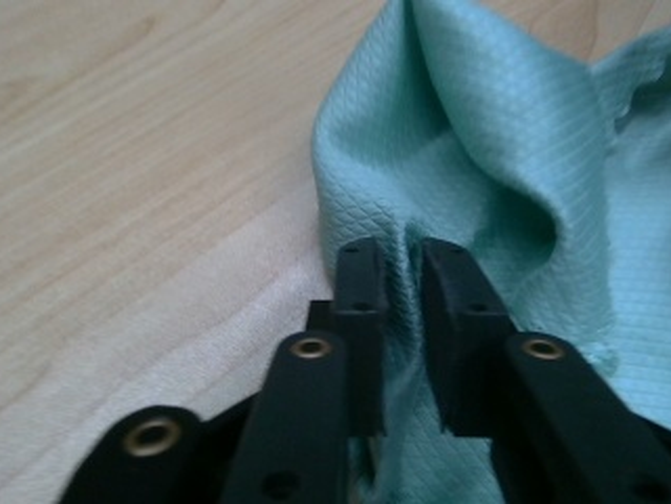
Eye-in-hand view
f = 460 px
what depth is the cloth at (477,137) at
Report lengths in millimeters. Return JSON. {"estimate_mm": 105}
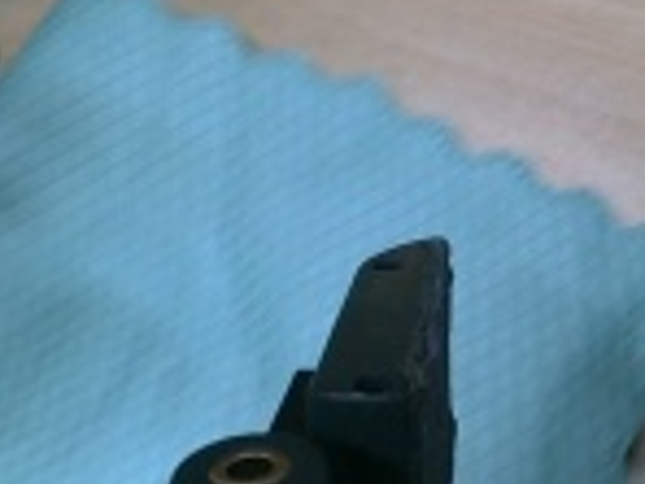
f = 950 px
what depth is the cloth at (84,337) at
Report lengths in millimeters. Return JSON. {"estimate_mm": 154}
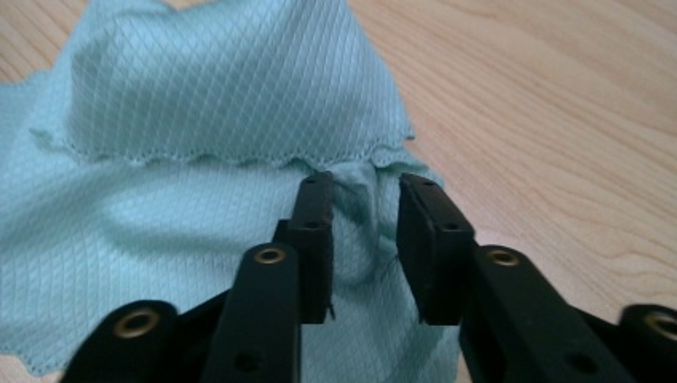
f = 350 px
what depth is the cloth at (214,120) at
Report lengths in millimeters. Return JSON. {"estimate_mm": 104}
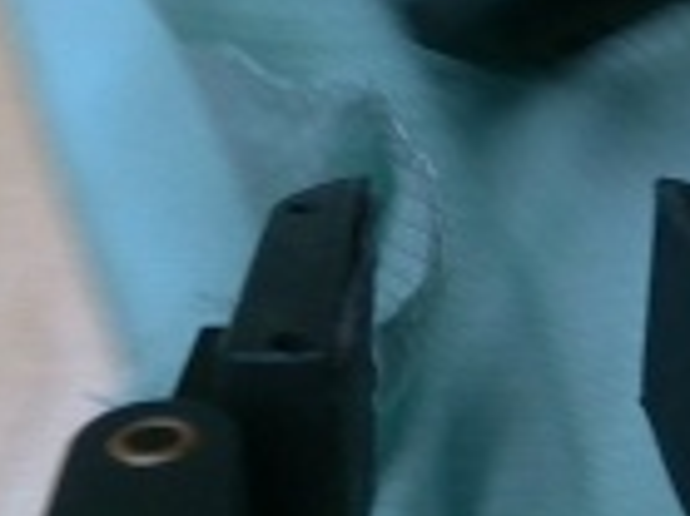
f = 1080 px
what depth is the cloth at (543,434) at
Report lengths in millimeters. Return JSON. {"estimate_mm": 145}
